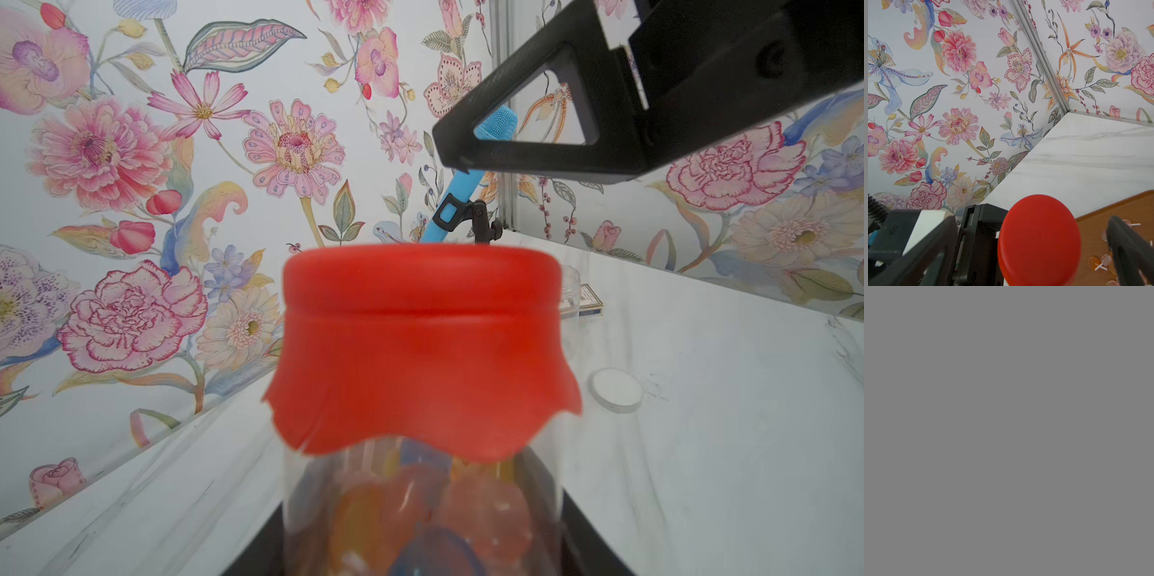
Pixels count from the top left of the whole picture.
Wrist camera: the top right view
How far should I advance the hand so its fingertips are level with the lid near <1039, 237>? The lid near <1039, 237>: 0.5 inches.
